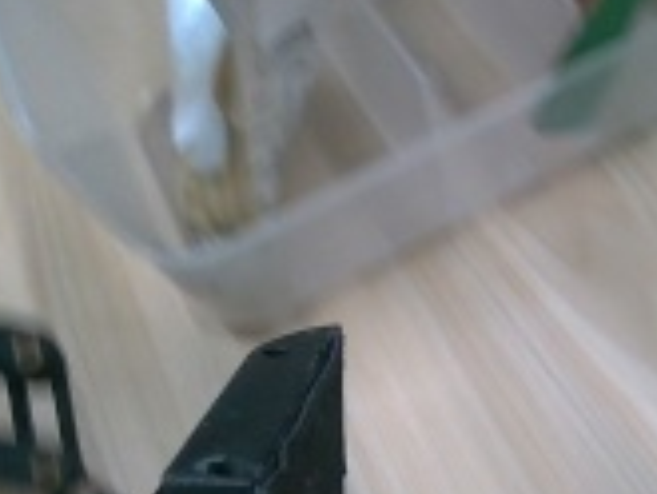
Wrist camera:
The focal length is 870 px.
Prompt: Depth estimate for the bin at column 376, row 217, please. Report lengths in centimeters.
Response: 25.6

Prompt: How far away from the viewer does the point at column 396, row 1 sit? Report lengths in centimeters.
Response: 35.5

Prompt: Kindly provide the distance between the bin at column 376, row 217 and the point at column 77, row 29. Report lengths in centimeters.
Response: 13.7

